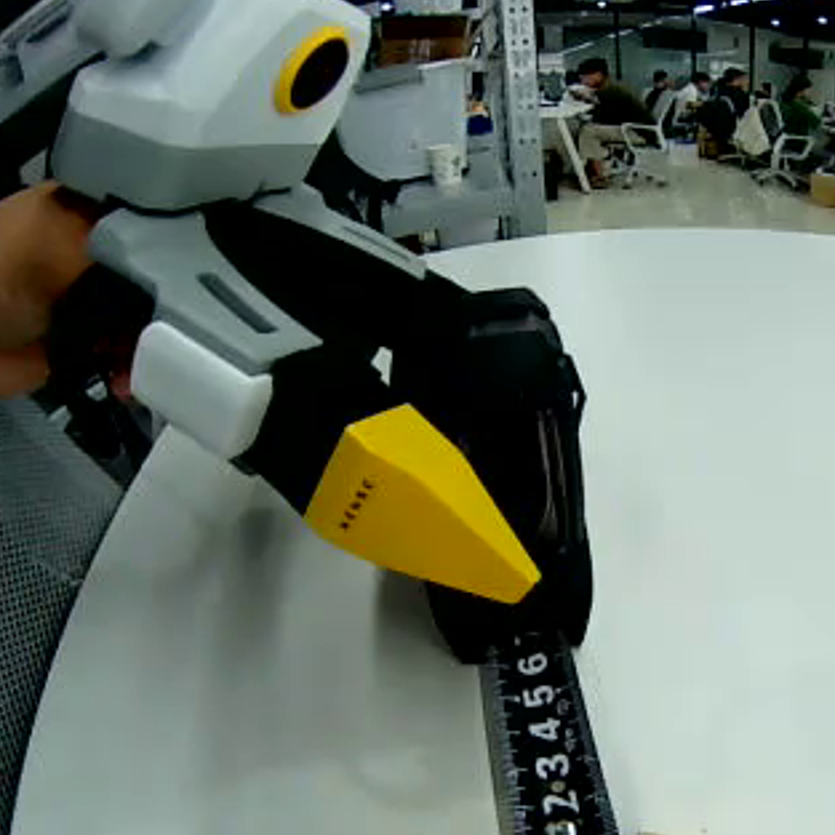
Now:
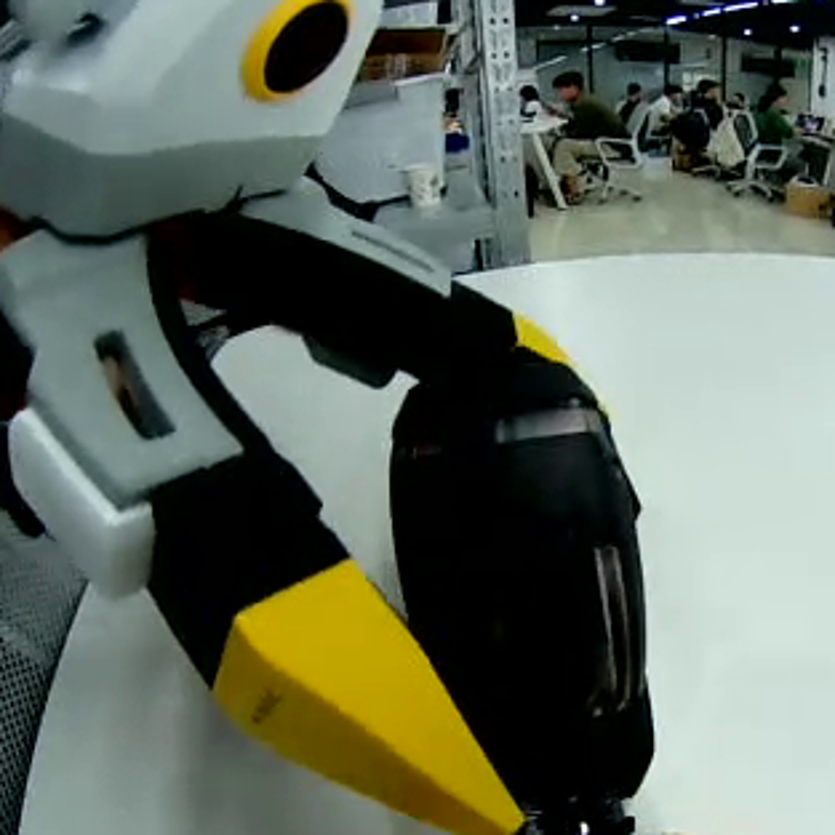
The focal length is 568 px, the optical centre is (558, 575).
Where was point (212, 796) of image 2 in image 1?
[224, 658]
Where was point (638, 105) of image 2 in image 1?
[665, 92]
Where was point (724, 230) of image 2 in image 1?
[747, 218]
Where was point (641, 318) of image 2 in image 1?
[637, 283]
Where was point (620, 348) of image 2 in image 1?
[614, 307]
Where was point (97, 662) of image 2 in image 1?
[129, 563]
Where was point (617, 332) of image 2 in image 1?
[614, 294]
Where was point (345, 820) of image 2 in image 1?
[338, 670]
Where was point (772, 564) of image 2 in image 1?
[729, 478]
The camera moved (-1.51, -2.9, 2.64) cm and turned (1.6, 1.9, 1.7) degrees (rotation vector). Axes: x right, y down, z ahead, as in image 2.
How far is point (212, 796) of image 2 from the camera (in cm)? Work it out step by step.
Match in image 1: (224, 658)
Lens distortion: too large to triangulate
Estimated depth ~ 13.4 cm
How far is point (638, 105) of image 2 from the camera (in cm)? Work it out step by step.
Match in image 1: (665, 92)
Lens distortion: too large to triangulate
Estimated depth ~ 362.6 cm
